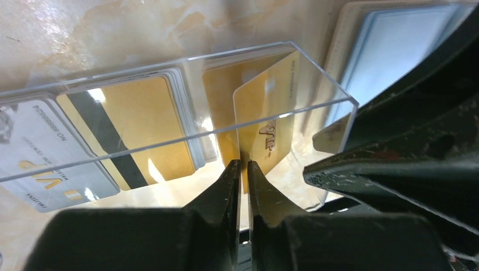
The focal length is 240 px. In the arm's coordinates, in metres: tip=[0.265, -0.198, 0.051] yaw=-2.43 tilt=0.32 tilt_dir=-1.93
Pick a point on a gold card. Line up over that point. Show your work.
Gold card: pixel (265, 97)
Spot straight below the gripper: (231, 135)
Gap right in the image ≈ 0.016 m
Gap up in the image ≈ 0.039 m
Image right, in the arm's axes = (cos(yaw), sin(yaw)) = (cos(-2.43), sin(-2.43)) = (-0.757, -0.653)
Image up, in the arm's axes = (-sin(yaw), cos(yaw)) = (0.653, -0.757)
Move = gap right × image right + gap up × image up = 0.016 × (-0.757, -0.653) + 0.039 × (0.653, -0.757) = (0.013, -0.040) m
Target = tip + move = (0.265, -0.198) + (0.013, -0.040) = (0.278, -0.238) m
Length of the move = √(0.013² + (-0.040)²) = 0.042 m
Lined up before moving (within 0.02 m)? 0.042 ≥ 0.02, so no
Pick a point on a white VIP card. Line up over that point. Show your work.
White VIP card: pixel (42, 143)
Spot straight below the gripper: (231, 135)
Gap right in the image ≈ -0.110 m
Gap up in the image ≈ 0.017 m, after correcting for the viewing angle (in raw pixels, the point is below the landing spot)
Image right, in the arm's axes = (cos(yaw), sin(yaw)) = (cos(-2.43), sin(-2.43)) = (-0.757, -0.653)
Image up, in the arm's axes = (-sin(yaw), cos(yaw)) = (0.653, -0.757)
Move = gap right × image right + gap up × image up = -0.110 × (-0.757, -0.653) + 0.017 × (0.653, -0.757) = (0.094, 0.059) m
Target = tip + move = (0.265, -0.198) + (0.094, 0.059) = (0.359, -0.139) m
Length of the move = √(0.094² + 0.059²) = 0.111 m
Lined up before moving (within 0.02 m)? 0.111 ≥ 0.02, so no
